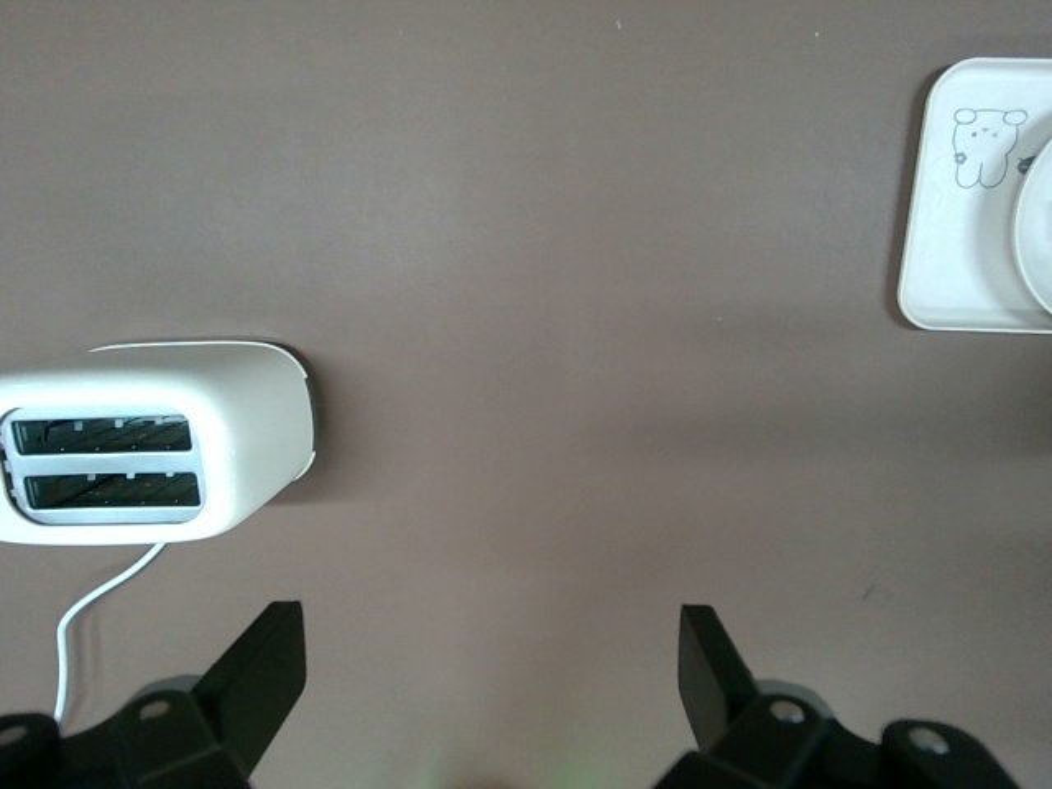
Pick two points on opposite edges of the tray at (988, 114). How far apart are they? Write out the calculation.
Real size ≈ 22.5 cm
Opposite edges: (975, 59), (975, 331)
Size in the image = 331 - 59 = 272 px
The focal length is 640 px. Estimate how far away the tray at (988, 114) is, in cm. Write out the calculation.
Depth = focal length * real size / size in the image = 640 * 22.5 / 272 = 52.9 cm
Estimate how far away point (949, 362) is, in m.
0.578
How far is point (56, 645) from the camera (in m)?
0.660
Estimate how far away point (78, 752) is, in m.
0.101
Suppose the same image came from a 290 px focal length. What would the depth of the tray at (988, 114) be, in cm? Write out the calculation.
Depth = focal length * real size / size in the image = 290 * 22.5 / 272 = 24.0 cm
